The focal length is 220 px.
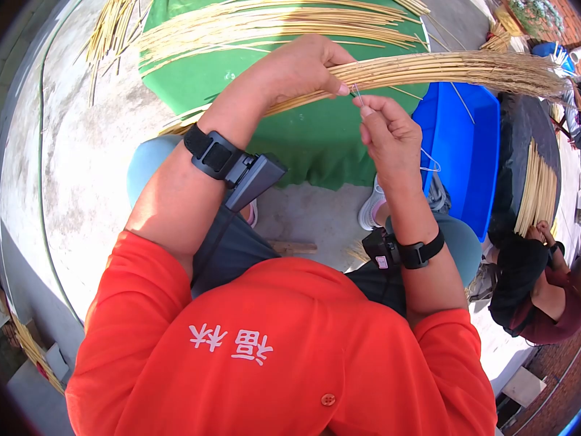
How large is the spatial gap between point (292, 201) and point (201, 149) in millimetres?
534

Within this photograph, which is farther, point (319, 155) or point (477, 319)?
point (477, 319)

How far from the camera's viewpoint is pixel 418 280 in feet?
0.82

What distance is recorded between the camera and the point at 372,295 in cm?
36.0

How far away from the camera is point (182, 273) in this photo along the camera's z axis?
217 millimetres

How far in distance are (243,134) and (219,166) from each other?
0.117 feet

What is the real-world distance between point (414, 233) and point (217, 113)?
0.24 m

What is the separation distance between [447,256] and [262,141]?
42.1cm

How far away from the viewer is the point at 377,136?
207mm

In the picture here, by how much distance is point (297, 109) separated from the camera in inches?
17.79

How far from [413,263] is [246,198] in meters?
0.21

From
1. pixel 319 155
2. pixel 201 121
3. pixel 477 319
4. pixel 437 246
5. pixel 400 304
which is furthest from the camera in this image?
pixel 477 319

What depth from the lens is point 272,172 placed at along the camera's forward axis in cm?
21.1

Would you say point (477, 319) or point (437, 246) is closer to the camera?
point (437, 246)

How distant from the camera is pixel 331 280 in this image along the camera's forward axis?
0.33 m

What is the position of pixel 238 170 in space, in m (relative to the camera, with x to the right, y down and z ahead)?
(-0.051, -0.046, 0.211)

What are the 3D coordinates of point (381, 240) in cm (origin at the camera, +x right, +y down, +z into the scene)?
(11.8, 2.9, 27.2)

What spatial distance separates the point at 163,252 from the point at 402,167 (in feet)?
0.85

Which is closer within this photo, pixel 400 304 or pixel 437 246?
pixel 437 246

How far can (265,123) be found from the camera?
455 mm

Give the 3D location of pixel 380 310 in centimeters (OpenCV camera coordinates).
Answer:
(10.3, 10.7, 22.8)

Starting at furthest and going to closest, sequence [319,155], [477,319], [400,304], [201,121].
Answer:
[477,319], [319,155], [400,304], [201,121]

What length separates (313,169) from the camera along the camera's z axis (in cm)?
63.1
